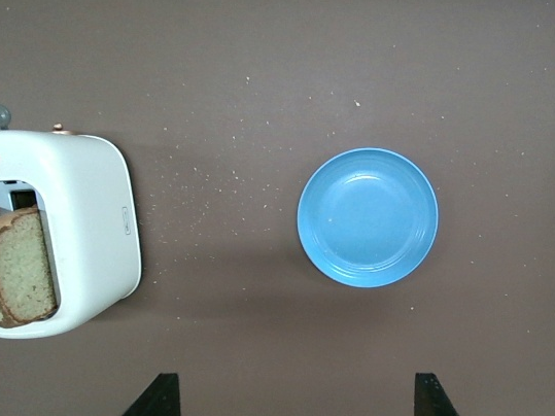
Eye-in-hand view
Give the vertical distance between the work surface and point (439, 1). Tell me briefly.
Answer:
Its height is 0.0 inches.
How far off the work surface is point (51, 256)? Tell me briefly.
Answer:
It's 6.4 inches up.
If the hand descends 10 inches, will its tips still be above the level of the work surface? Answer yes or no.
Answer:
yes
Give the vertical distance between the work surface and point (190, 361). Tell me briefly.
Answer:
It's 0.0 inches up.
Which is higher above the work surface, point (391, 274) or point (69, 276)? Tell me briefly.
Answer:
It's point (69, 276).
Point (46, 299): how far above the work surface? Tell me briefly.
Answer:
Its height is 6.8 inches.
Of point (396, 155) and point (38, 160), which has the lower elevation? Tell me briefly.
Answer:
It's point (396, 155).
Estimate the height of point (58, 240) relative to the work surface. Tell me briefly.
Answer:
Its height is 6.4 inches.
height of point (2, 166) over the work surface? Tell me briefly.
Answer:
Its height is 6.4 inches.
